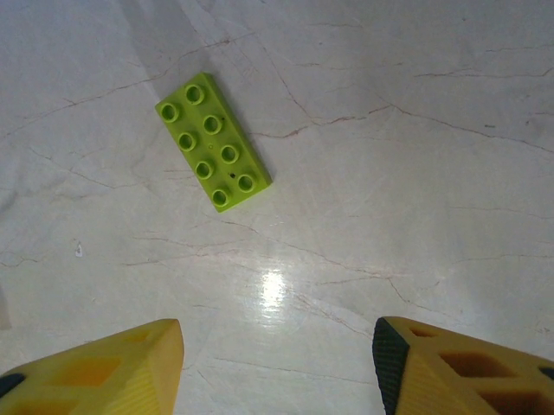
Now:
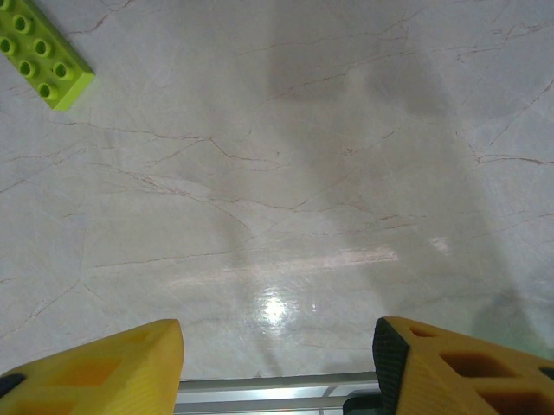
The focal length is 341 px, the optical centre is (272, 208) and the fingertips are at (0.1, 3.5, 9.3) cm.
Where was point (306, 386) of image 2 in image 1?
out of view
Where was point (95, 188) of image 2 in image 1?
[237, 290]
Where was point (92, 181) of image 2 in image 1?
[235, 283]
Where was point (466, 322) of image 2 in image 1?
out of view
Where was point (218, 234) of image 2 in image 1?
[365, 365]
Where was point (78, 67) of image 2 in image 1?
[262, 179]
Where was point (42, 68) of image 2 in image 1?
[219, 170]
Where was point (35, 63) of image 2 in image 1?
[214, 165]
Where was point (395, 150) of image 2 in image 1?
out of view
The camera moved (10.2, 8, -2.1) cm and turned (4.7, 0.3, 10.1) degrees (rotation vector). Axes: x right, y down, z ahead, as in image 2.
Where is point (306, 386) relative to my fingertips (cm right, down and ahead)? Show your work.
In image 1: out of view, so can't triangulate
Depth ~ 22.4 cm
Right of the camera = (x - centre x) * depth / focal length = (306 - 272) * 22.4 / 341 = 2.2 cm
Down from the camera = (y - centre y) * depth / focal length = (386 - 208) * 22.4 / 341 = 11.7 cm
Offset = (right, down, depth) - fingertips = (2.2, 11.7, 22.4) - (0.1, 3.5, 9.3) = (2.1, 8.2, 13.1) cm
Is that point where the fingertips would close? no
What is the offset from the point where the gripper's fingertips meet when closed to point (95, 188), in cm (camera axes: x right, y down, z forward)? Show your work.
In image 1: (237, 290)
Lens distortion: small
Corrected for the turn = (237, 290) rotated by (-4.7, -0.3, -10.1) degrees = (252, 325)
Shift in x = 252 - 95 = 157 px
Pixels from centre = 252 - 272 = -20 px
Depth = (focal length * move right - pixels from centre * move ahead) / shift = (341 * 10.2 - (-20) * (-2.1)) / 157 = (3478.2 - 42) / 157 = 3436.2 / 157 = 21.9 cm
Right of the camera = (x - centre x) * depth / focal length = (95 - 272) * 21.9 / 341 = -11.4 cm
Down from the camera = (y - centre y) * depth / focal length = (188 - 208) * 21.9 / 341 = -1.3 cm
Offset = (right, down, depth) - fingertips = (-11.4, -1.3, 21.9) - (0.1, 3.5, 9.3) = (-11.5, -4.8, 12.6) cm
Is that point where the fingertips would close? no
